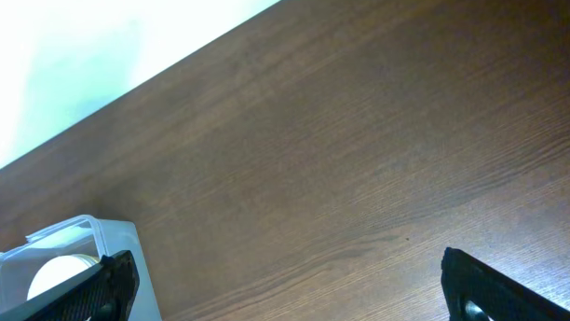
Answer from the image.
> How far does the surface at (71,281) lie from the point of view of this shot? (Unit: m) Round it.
0.07 meters
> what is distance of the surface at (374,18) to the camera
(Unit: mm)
472 millimeters
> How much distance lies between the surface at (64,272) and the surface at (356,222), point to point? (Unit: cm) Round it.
42 centimeters
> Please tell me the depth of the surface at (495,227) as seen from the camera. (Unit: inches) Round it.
15 inches
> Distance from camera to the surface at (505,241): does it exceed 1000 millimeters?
Nope
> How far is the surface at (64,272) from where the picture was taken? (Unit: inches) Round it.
17 inches
